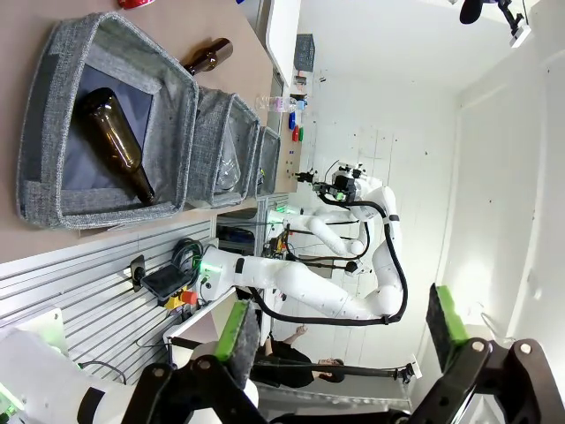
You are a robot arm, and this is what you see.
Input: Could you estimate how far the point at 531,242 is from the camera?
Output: 163.0 centimeters
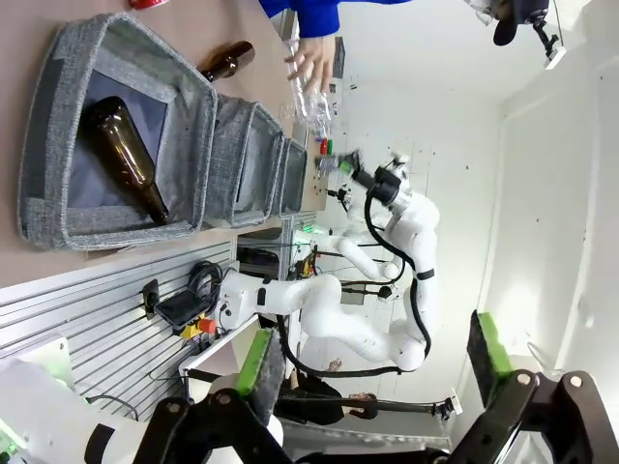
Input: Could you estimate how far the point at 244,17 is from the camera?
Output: 67.1 centimeters
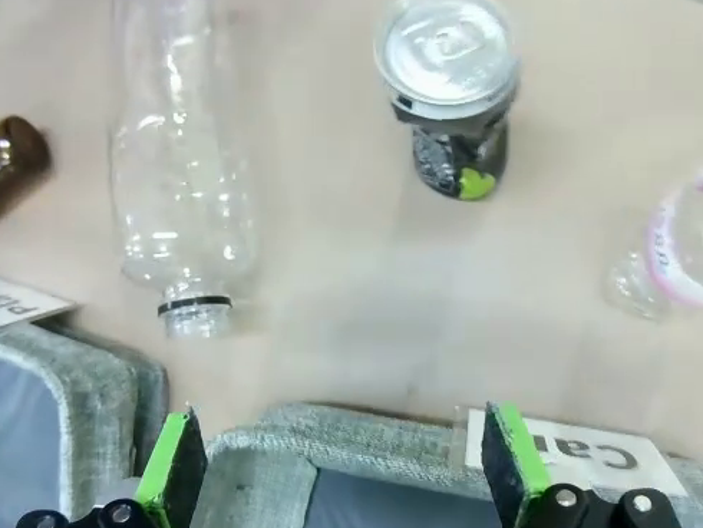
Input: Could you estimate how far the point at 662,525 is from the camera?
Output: 8.0 centimeters
